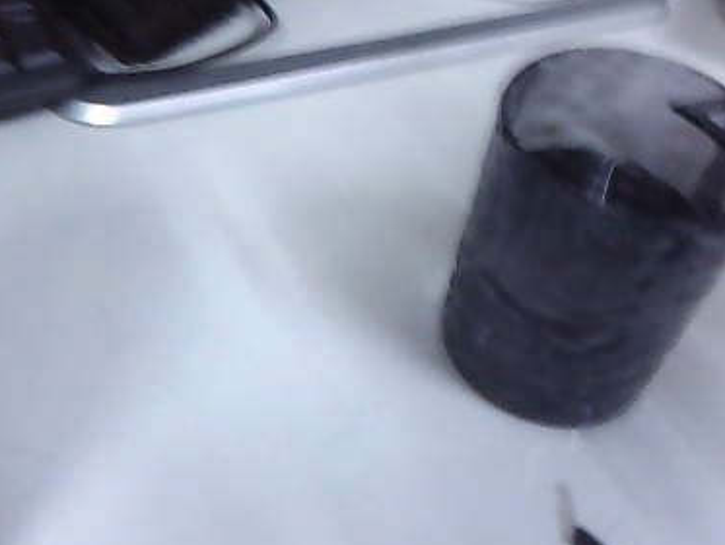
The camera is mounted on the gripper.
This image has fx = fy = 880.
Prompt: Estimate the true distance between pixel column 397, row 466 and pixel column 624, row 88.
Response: The distance is about 0.134 meters.

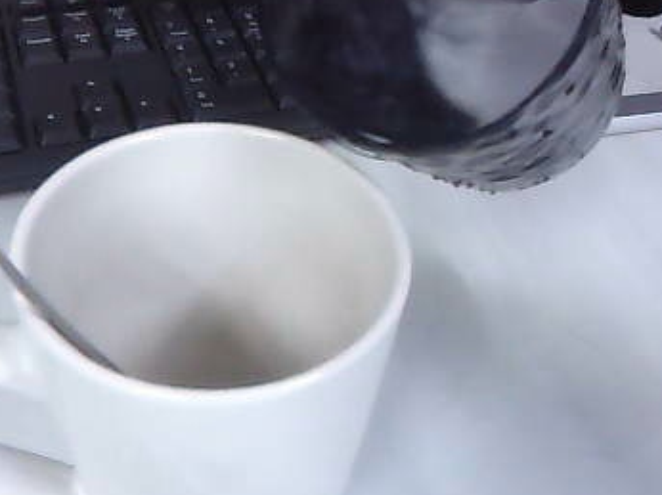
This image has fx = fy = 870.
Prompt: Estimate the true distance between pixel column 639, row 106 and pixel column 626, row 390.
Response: The distance is about 0.178 meters.

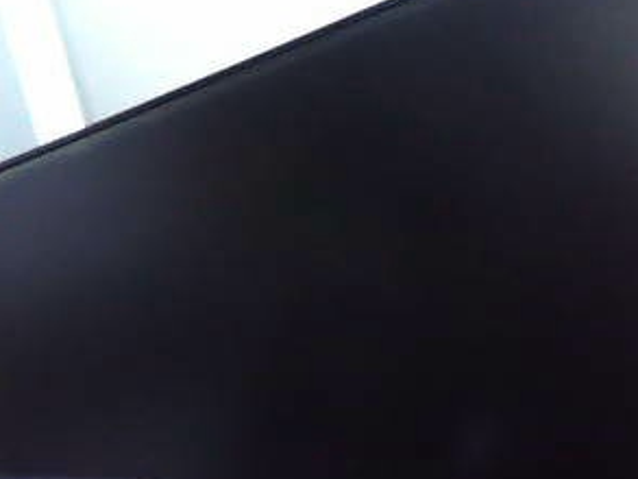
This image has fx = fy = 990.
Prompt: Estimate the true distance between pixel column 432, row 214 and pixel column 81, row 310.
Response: The distance is about 0.099 meters.

